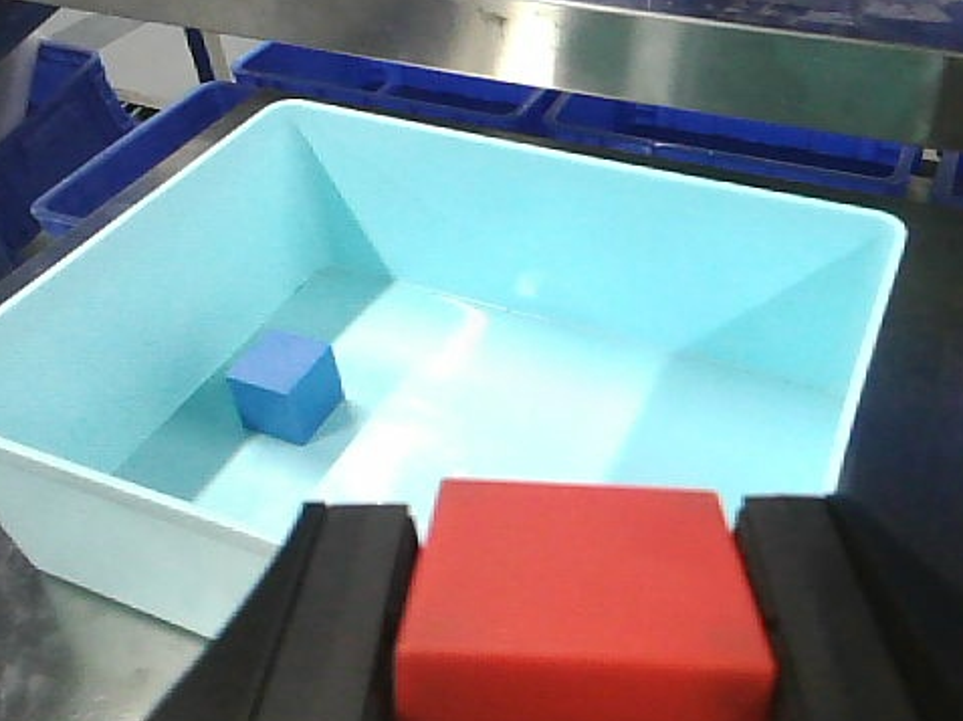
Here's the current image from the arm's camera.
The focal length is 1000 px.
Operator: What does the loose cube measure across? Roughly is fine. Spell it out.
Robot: Fifty-two millimetres.
